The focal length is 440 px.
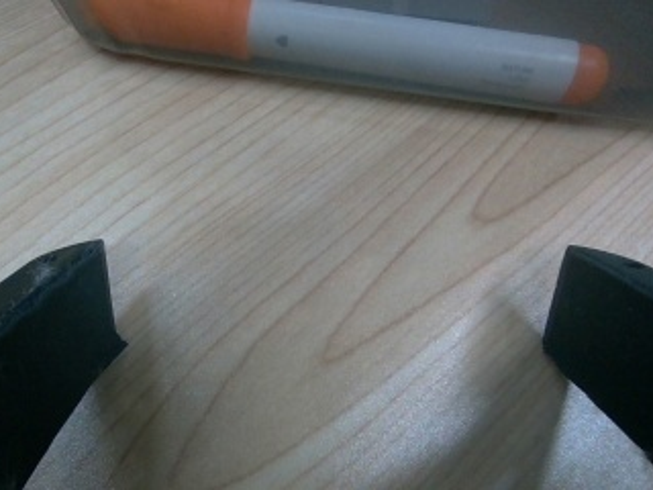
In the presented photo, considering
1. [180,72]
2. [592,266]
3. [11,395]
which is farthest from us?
[180,72]

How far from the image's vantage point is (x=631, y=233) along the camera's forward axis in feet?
0.385

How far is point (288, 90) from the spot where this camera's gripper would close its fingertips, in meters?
0.054

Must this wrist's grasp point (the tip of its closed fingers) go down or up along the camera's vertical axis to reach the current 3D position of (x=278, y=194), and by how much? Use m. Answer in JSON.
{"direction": "up", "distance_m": 0.020}

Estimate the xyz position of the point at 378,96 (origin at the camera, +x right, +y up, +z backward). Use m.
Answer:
(0.015, 0.042, -0.129)

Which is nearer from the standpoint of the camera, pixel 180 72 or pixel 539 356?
pixel 539 356

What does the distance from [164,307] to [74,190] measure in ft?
0.132

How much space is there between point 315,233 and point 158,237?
0.038 meters

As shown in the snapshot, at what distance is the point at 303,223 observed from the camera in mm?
110

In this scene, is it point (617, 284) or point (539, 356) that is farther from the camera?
point (539, 356)

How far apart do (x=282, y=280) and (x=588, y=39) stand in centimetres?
9.5

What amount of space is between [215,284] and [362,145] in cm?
5.4

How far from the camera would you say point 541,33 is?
0.378 ft

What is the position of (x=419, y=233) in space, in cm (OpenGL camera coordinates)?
(2.2, 0.3, -11.1)

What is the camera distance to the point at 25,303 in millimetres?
60

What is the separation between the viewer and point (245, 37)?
4.39 inches

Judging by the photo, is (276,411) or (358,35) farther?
(358,35)

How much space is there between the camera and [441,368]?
0.322ft

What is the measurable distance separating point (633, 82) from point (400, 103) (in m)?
0.057

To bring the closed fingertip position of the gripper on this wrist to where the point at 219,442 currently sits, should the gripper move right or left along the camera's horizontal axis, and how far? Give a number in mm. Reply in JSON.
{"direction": "left", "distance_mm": 21}

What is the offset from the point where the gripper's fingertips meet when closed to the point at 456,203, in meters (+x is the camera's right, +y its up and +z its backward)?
(0.033, 0.018, -0.002)

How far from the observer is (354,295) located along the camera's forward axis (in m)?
0.103

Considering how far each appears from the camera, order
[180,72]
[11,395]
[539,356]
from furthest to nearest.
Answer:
[180,72] → [539,356] → [11,395]

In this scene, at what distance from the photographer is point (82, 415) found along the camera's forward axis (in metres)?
0.086

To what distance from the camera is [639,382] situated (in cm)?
7.0

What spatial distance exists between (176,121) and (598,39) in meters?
0.109

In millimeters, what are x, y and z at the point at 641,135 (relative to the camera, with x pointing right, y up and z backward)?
(88, 31, -132)
